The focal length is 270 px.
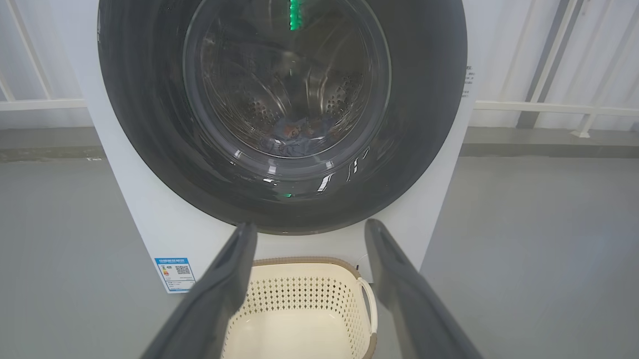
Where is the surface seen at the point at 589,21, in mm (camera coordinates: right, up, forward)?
(1132, 663, 1079)

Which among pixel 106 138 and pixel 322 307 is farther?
pixel 322 307

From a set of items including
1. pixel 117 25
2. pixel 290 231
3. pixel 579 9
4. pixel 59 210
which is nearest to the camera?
pixel 117 25

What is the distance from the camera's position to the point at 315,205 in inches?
17.32

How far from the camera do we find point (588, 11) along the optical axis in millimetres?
1065

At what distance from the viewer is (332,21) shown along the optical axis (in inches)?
13.77

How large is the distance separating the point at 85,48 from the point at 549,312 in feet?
2.998

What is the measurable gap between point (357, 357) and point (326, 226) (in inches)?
8.93

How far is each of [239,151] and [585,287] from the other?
82.5cm

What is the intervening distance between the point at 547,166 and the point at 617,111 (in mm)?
480

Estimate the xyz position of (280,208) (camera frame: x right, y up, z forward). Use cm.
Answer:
(-6.3, -4.6, 43.8)

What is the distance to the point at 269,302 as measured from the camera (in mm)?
553

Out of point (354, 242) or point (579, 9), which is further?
point (579, 9)

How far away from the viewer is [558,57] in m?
1.190

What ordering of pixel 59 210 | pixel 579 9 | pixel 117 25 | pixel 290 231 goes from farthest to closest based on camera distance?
pixel 579 9 > pixel 59 210 > pixel 290 231 > pixel 117 25

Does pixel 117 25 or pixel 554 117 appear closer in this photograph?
pixel 117 25

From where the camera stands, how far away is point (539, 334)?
516 mm

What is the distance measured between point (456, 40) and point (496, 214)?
73.6cm

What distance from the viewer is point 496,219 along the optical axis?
33.28 inches

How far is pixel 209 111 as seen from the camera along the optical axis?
396mm

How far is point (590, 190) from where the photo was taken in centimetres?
99.4

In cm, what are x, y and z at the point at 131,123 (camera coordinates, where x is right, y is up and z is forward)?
(-24.0, 7.2, 34.0)

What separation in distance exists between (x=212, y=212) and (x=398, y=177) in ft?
0.964
